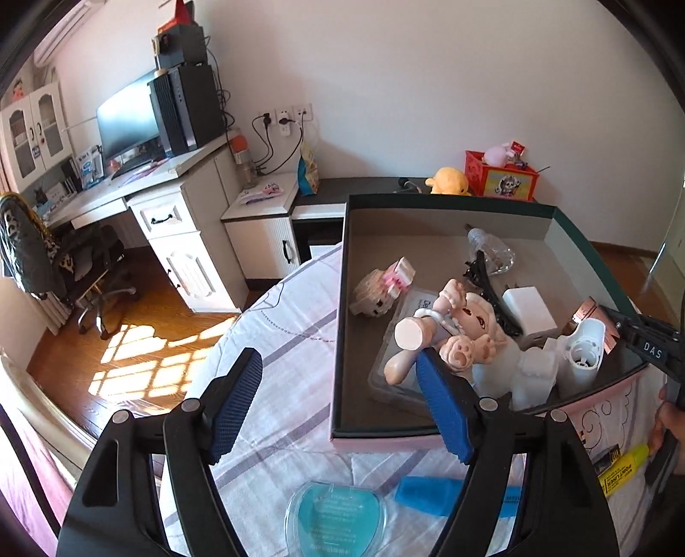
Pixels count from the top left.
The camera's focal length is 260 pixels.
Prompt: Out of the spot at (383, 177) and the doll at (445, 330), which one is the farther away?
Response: The spot at (383, 177) is farther.

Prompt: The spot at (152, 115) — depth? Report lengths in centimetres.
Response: 84 cm from the camera.

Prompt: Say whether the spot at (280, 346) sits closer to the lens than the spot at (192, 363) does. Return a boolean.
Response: True

